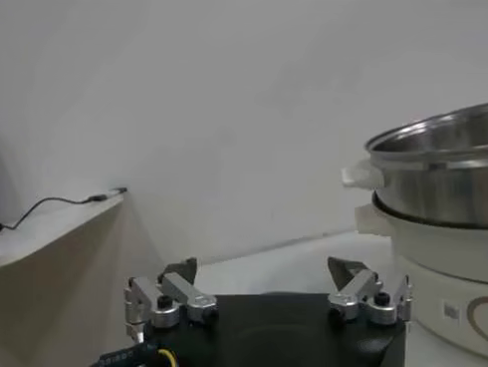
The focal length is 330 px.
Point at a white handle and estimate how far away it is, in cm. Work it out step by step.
Position in the image: (364, 176)
Edge pixels: (342, 175), (382, 175)
Size in the image = 382 - 342 = 40 px
Actual size ≈ 4.8 cm
Distance from the camera = focal length * actual size / size in the image = 330 * 4.8 / 40 = 39.6 cm
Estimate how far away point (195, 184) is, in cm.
72.8
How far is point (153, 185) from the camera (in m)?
0.735
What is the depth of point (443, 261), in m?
0.317
